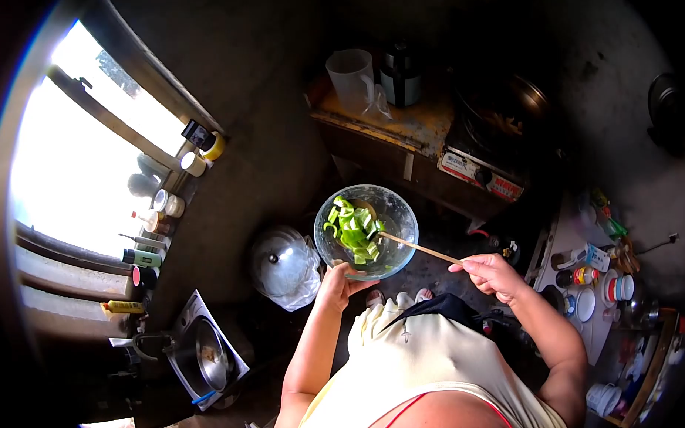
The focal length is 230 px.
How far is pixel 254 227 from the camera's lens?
1.26 metres

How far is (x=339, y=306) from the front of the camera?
40.2 cm

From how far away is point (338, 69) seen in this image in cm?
63.3

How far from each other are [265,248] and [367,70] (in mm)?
946

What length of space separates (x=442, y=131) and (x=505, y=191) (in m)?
0.31

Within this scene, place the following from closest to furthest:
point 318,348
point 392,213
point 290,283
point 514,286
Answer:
point 514,286, point 318,348, point 392,213, point 290,283

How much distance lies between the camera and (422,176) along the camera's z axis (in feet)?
2.85

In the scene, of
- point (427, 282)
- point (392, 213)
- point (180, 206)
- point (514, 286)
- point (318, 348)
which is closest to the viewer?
point (514, 286)

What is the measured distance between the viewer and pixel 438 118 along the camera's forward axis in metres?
0.73

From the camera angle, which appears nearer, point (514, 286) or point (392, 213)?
point (514, 286)

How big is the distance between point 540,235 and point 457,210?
0.58m

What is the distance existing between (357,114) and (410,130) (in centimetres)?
19.4

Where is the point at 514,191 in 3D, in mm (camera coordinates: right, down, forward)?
(500, -72, 523)

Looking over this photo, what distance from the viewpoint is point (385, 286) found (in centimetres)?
148.7

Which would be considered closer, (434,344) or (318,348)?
(434,344)

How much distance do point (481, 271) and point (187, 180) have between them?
99.2cm

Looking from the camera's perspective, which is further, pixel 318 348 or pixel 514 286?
pixel 318 348

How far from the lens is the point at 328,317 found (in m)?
0.38

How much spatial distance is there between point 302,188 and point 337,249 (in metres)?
1.10

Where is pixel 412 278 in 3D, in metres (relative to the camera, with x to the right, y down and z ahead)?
(0.434, 0.400, 1.325)

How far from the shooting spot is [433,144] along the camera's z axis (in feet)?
2.31

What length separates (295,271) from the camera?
1003 millimetres

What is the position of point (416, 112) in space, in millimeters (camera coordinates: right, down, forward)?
(264, -377, 746)
